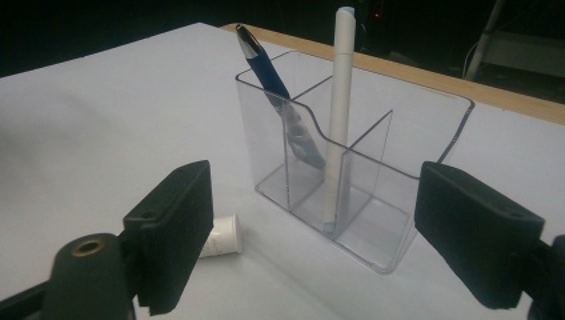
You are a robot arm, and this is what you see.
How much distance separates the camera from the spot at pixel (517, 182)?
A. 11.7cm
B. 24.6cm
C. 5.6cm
B. 24.6cm
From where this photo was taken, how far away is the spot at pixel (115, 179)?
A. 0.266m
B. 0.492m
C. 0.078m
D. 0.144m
A. 0.266m
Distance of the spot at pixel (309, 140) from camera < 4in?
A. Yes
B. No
B. No
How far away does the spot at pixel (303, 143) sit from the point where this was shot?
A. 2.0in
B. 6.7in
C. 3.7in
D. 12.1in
B. 6.7in
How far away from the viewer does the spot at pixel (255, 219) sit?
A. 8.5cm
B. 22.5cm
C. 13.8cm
B. 22.5cm
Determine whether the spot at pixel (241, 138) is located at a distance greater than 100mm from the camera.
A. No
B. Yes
B. Yes
